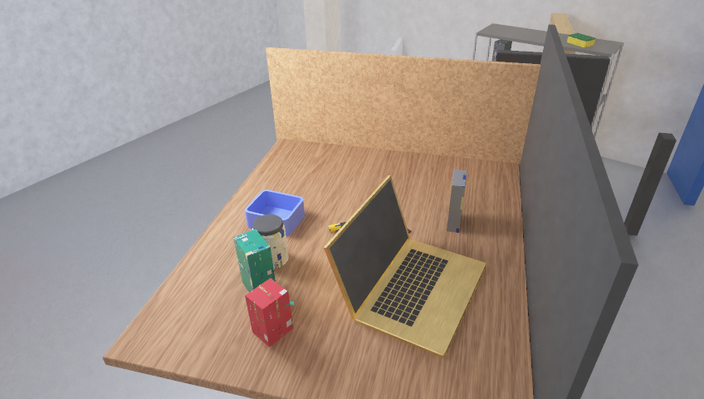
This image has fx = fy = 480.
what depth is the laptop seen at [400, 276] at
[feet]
about 4.2 ft
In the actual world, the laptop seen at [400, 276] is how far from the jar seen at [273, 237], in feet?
about 1.2 ft
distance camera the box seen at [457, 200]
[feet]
about 4.6 ft
